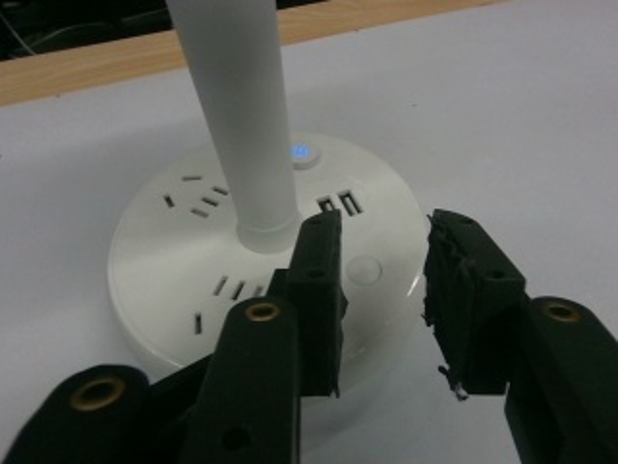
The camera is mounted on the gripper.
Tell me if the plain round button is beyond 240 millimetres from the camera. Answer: No
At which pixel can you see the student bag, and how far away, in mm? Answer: I don't see any student bag in this image.
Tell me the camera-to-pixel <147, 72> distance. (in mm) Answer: 309 millimetres
